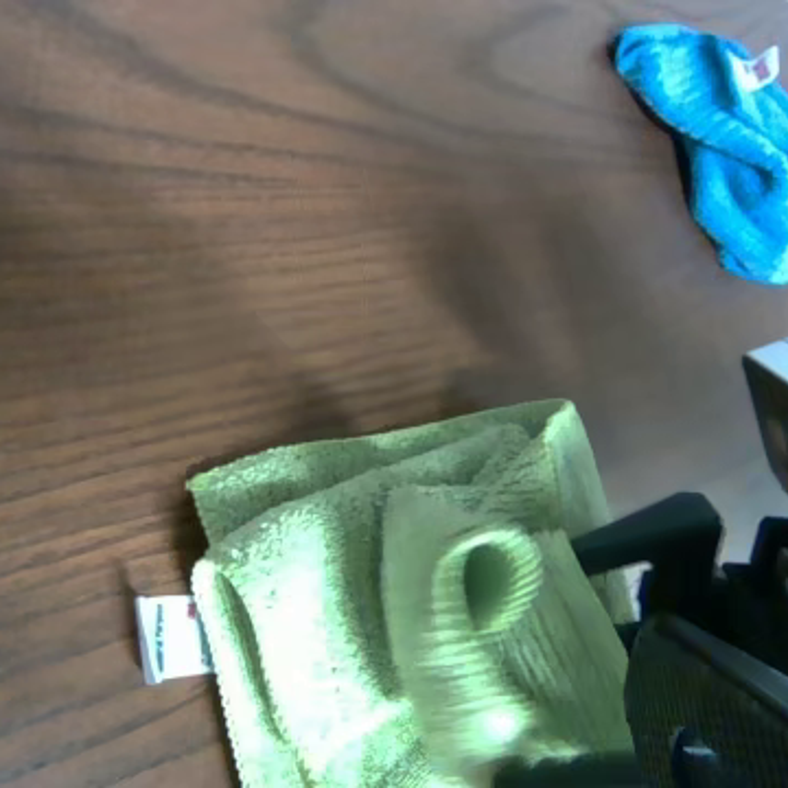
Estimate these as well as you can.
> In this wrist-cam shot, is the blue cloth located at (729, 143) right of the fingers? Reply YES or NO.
YES
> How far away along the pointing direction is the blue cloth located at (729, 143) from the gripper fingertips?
Close to 352 mm.
